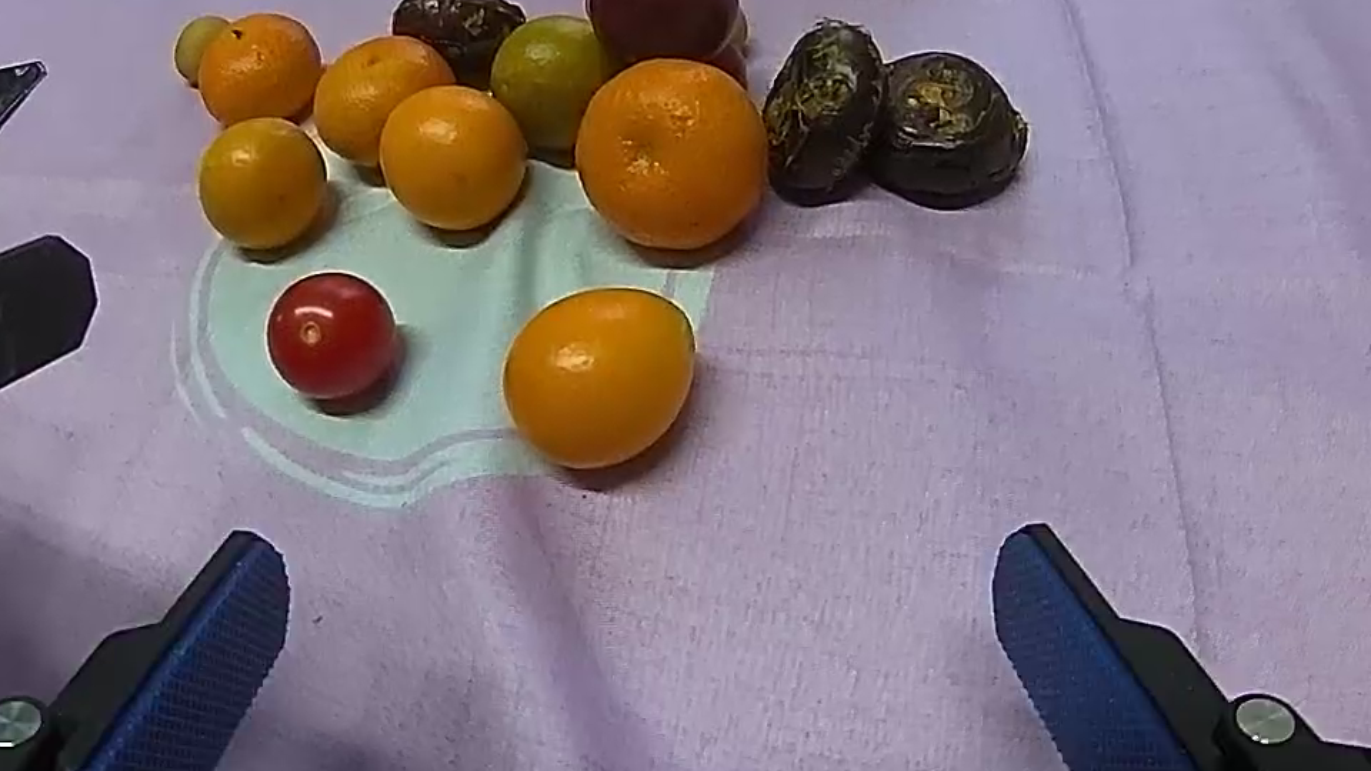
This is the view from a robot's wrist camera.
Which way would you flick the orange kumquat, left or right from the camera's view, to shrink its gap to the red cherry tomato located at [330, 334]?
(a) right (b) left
(b)

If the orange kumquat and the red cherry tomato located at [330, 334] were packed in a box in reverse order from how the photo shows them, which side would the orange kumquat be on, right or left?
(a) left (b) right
(a)

